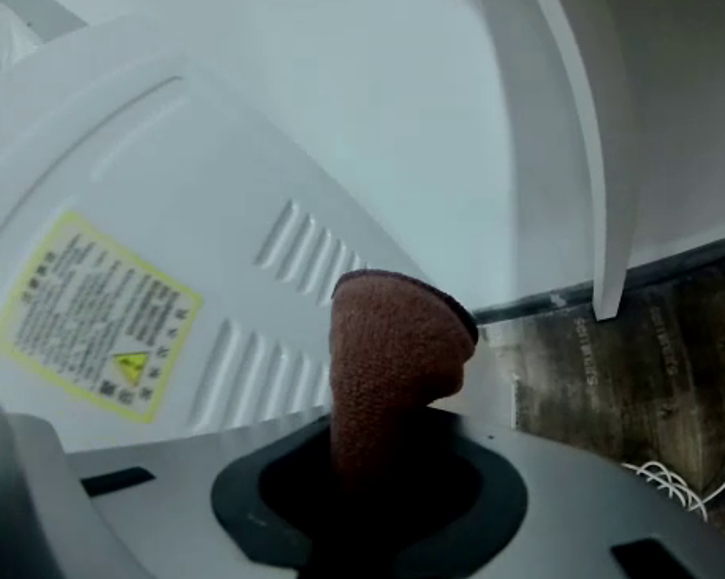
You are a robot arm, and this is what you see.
Q: From the camera's viewpoint, is the spot at (488, 122) closer in than the brown cloth @ (393, 353)? Write 1 for yes and 0 for no.
A: 0
Q: In this picture, how far from the camera is the spot at (415, 245)? Tell me briefly.
A: Around 478mm.
Q: What is the true 3D distance from the brown cloth @ (393, 353) to the spot at (418, 370)? Tell me briefly.
A: roughly 11mm
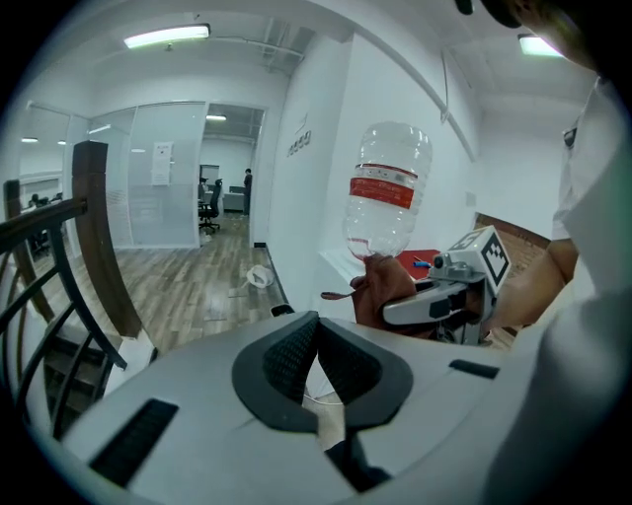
Q: From the camera's viewpoint, is the spot at (272, 341) closer in than the cloth @ (382, 287)? Write 1 for yes and 0 for no.
A: 1
Q: In this picture, how far from the camera is the spot at (303, 207)? Tell me briefly.
A: Around 973mm.
Q: What is the true 3D distance from the spot at (272, 341) to the cloth @ (382, 287)? Tell me briefly.
A: roughly 131mm
